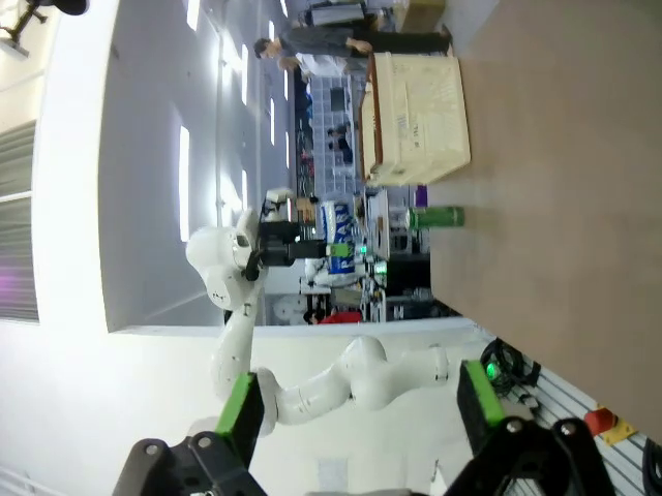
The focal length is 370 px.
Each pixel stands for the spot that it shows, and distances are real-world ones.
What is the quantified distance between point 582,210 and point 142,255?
269.8cm

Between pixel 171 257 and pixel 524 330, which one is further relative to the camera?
pixel 171 257

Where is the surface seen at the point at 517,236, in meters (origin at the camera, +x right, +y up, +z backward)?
(0.316, 0.031, -0.567)

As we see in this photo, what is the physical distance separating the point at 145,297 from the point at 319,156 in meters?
4.721

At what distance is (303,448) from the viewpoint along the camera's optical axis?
1952mm

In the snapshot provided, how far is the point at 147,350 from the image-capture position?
1962 millimetres

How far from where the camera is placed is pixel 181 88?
3093 millimetres

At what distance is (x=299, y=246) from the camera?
0.691 m

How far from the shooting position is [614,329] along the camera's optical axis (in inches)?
12.64

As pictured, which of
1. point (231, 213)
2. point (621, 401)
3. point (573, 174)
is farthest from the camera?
point (231, 213)

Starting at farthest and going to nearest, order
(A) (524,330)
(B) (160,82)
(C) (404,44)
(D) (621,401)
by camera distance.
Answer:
(C) (404,44), (B) (160,82), (A) (524,330), (D) (621,401)

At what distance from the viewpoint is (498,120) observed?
596 mm

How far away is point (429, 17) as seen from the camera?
120.61 inches

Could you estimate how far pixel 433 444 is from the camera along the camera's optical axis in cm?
191.5

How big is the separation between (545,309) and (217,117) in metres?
4.366

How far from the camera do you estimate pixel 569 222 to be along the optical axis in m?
0.413

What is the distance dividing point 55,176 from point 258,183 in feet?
13.136

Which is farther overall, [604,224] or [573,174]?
[573,174]

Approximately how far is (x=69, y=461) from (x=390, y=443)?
2.419 meters

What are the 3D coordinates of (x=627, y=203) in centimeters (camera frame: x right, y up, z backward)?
(31.2, 5.4, -29.7)

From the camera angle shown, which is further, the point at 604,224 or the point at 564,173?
the point at 564,173

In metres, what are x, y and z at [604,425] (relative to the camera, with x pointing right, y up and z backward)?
(0.361, -0.224, -0.354)

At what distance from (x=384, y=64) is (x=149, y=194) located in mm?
2393
